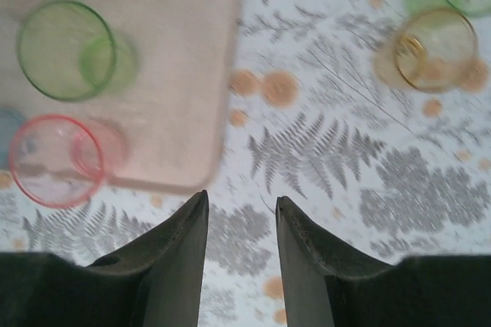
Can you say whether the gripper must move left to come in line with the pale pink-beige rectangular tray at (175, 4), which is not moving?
Yes.
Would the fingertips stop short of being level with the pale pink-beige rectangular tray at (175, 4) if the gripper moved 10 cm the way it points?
Yes.
